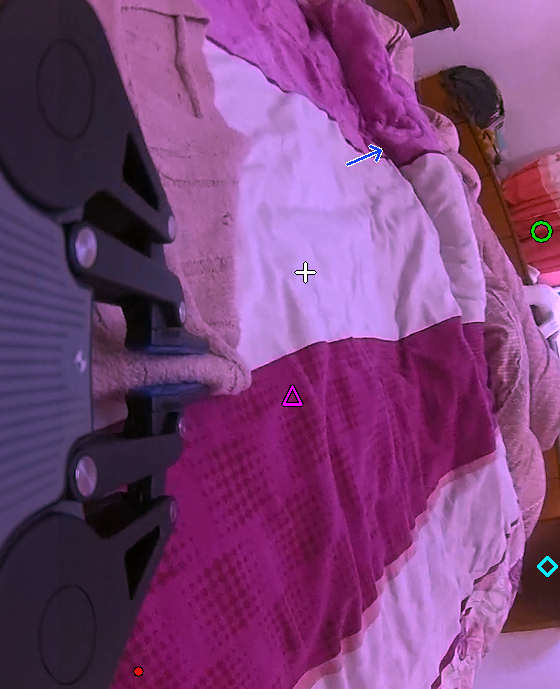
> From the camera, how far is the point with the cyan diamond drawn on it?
143.6 cm, roughly.
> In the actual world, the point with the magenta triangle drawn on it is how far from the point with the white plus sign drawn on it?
About 9.8 cm.
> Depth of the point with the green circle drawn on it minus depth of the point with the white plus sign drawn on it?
by 163.7 cm
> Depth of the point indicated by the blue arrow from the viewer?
The camera is 55.9 cm from the point indicated by the blue arrow.
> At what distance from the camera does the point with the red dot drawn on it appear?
Close to 9.6 cm.
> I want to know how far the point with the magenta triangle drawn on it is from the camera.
Looks like 22.2 cm.
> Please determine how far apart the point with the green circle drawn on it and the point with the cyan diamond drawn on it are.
That's roughly 193.1 cm.
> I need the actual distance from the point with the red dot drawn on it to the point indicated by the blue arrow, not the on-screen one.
About 66.6 cm apart.
